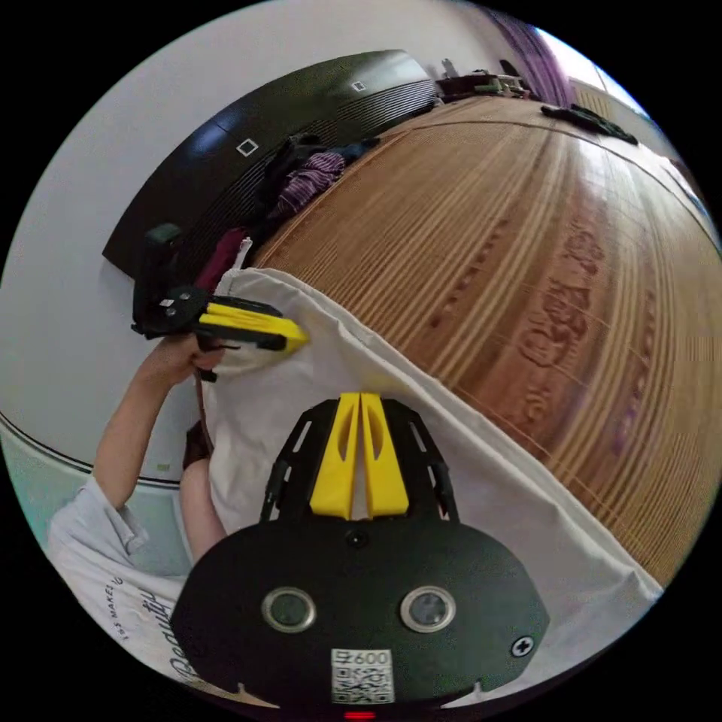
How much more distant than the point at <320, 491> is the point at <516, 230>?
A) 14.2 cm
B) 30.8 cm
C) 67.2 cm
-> A
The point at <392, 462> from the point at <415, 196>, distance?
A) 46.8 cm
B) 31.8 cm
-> A
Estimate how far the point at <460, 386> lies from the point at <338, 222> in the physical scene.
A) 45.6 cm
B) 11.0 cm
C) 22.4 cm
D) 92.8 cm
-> A
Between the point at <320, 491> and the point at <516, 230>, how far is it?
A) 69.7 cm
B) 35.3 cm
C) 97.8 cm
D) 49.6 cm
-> B
